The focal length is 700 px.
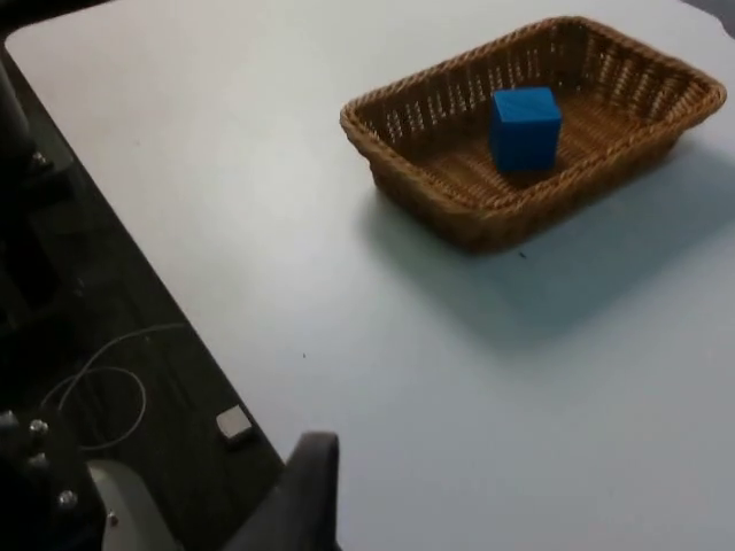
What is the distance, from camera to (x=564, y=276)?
0.541 m

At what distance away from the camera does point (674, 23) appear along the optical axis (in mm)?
823

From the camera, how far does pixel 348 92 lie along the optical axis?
2.398 feet

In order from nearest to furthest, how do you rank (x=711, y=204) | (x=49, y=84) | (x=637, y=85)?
(x=711, y=204), (x=637, y=85), (x=49, y=84)

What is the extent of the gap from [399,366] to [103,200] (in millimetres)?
315

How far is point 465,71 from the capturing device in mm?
651

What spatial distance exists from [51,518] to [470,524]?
0.728ft

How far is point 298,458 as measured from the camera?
101mm

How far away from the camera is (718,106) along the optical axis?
593 millimetres

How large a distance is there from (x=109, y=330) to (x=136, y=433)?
0.294 m

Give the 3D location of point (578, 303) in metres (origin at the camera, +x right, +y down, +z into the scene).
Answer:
(0.157, 0.006, 0.521)

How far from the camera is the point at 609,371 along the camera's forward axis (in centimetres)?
47.7

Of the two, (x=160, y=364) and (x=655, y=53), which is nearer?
(x=655, y=53)

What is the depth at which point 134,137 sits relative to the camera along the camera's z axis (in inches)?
26.86

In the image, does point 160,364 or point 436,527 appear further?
point 160,364

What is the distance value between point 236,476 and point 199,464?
7.8 centimetres

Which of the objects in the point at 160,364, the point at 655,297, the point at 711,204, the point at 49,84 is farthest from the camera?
the point at 160,364

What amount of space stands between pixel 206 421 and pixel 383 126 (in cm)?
93.4

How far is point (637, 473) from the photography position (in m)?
0.425

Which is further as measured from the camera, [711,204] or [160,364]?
[160,364]

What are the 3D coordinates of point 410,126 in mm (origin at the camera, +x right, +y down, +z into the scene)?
(41, -154, 640)

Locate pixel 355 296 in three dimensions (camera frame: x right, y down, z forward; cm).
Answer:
(-0.8, 0.1, 53.1)

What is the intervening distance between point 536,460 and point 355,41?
555mm
